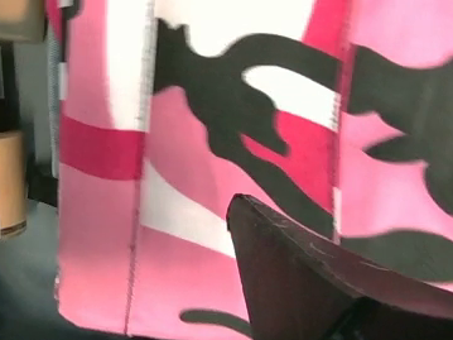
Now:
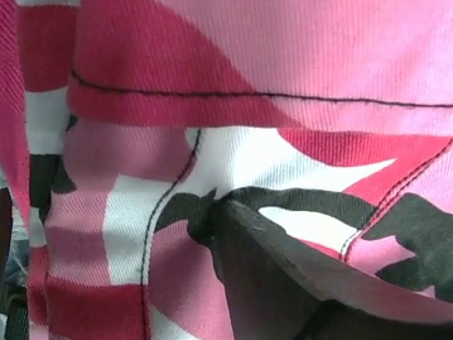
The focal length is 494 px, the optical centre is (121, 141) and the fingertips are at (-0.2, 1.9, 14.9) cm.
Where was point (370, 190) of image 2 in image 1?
[324, 37]
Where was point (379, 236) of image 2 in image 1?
[362, 111]
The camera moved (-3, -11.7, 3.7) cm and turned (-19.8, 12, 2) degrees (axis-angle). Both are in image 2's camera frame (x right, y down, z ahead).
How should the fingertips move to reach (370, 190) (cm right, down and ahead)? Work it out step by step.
Same point in image 1: (324, 37)
Lens distortion: small
Without the rotation = (324, 37) rotated by (19.8, -12, -2) degrees = (223, -156)
Disparity in y = -156 - 190 = -346 px
Pixels from centre = -156 - 141 = -297 px
Depth = (focal length * move down - pixels from centre * move ahead) / disparity = (494 * (-11.7) - (-297) * 3.7) / (-346) = (-5779.8 - (-1098.9)) / (-346) = -4680.9 / (-346) = 13.5 cm
Right of the camera = (x - centre x) * depth / focal length = (370 - 121) * 13.5 / 494 = 6.8 cm
Down from the camera = (y - centre y) * depth / focal length = (190 - 141) * 13.5 / 494 = 1.3 cm
Offset = (right, down, depth) - fingertips = (6.8, 1.3, 13.5) - (-0.2, 1.9, 14.9) = (7.0, -0.6, -1.4) cm
Between the fingers? no
